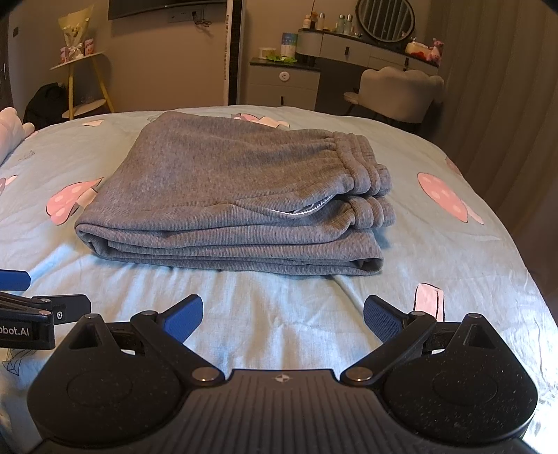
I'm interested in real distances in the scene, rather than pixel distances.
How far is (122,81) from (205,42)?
2.275 ft

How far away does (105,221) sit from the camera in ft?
0.642

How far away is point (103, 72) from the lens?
131.2 centimetres

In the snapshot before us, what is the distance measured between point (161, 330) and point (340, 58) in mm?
1548

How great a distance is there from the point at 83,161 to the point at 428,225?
0.582m

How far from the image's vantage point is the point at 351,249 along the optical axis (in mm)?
243

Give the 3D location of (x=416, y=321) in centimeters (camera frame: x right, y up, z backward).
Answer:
(4.8, -3.0, -8.3)

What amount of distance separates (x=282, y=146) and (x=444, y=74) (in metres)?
1.509

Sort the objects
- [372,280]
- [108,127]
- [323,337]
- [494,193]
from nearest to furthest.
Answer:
[323,337] → [372,280] → [108,127] → [494,193]

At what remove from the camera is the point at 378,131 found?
613 mm

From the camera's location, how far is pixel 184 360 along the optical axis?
6.2 cm

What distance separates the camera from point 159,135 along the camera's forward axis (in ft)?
0.970

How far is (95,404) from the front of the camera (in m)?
0.037

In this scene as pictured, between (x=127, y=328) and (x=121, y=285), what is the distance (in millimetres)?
161

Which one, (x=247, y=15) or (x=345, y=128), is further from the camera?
(x=247, y=15)

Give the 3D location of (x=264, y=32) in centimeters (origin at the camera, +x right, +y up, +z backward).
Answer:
(-12.0, 131.7, -128.8)

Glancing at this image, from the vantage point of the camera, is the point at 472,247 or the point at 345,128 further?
the point at 345,128

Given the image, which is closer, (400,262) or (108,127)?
(400,262)

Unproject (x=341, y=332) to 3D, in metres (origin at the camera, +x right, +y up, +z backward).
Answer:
(0.050, -0.079, -0.206)

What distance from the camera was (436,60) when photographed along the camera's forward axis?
1.158 meters

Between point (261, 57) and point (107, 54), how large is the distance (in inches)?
46.22

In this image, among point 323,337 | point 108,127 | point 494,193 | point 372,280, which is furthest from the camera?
point 494,193

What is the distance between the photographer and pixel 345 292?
0.791 feet
